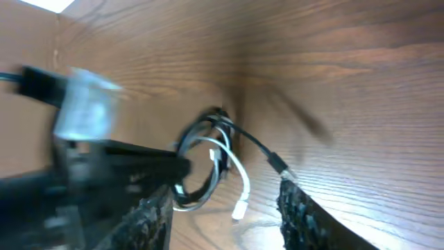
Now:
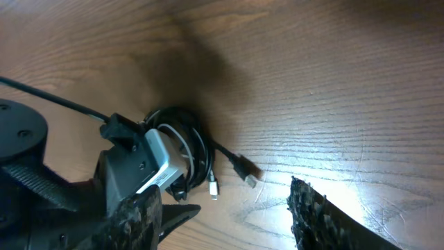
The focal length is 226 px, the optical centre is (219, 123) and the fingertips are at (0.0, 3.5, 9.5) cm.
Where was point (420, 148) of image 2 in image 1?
out of view
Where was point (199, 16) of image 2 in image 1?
[297, 61]
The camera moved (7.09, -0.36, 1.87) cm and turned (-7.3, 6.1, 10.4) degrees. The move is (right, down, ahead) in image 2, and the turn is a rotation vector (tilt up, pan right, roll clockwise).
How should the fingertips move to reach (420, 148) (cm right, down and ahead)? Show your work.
In image 1: out of view, so can't triangulate
Depth by eye ≈ 17.8 cm
Right of the camera ≈ 16.0 cm
Down from the camera ≈ 1.9 cm
Offset = (right, down, depth) - fingertips = (16.0, 1.9, 17.8) - (0.0, 3.5, 9.5) = (16.0, -1.6, 8.3) cm
Between the fingers? no
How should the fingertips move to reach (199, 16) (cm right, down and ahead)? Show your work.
In image 1: (297, 61)
Lens distortion: small
Corrected for the turn = (297, 61) rotated by (7.3, -6.1, -10.4) degrees = (259, 20)
Disparity in x = 259 - 199 = 60 px
Pixels from centre = 259 - 219 = 40 px
Depth = (focal length · move right - pixels from centre · move ahead) / disparity = (226 · 7.09 - 40 · 1.87) / 60 = (1602.34 - 74.8) / 60 = 1527.54 / 60 = 25.5 cm
Right of the camera = (x - centre x) · depth / focal length = (199 - 219) · 25.5 / 226 = -2.3 cm
Down from the camera = (y - centre y) · depth / focal length = (16 - 123) · 25.5 / 226 = -12.1 cm
Offset = (right, down, depth) - fingertips = (-2.3, -12.1, 25.5) - (0.0, 3.5, 9.5) = (-2.3, -15.6, 16.0) cm
Between the fingers? no
